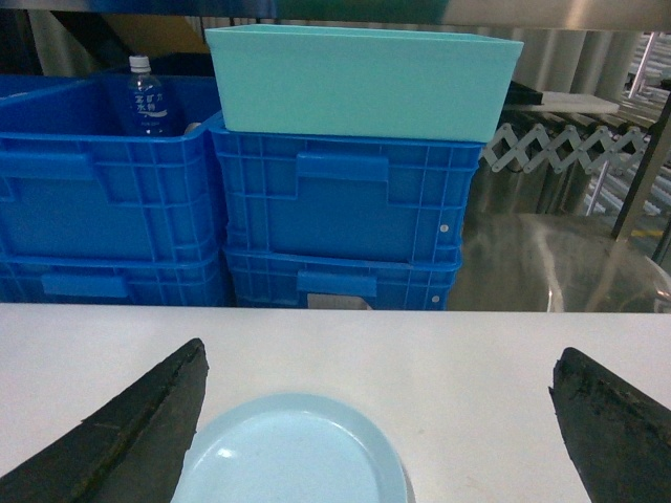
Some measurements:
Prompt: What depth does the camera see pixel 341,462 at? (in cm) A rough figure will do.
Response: roughly 35 centimeters

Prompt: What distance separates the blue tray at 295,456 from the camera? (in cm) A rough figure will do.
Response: roughly 35 centimeters

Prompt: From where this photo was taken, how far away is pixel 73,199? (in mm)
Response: roughly 473 millimeters

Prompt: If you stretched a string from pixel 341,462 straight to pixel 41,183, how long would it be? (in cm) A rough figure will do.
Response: roughly 43 centimeters

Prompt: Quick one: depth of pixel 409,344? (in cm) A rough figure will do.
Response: roughly 48 centimeters

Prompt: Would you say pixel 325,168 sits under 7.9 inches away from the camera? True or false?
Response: false

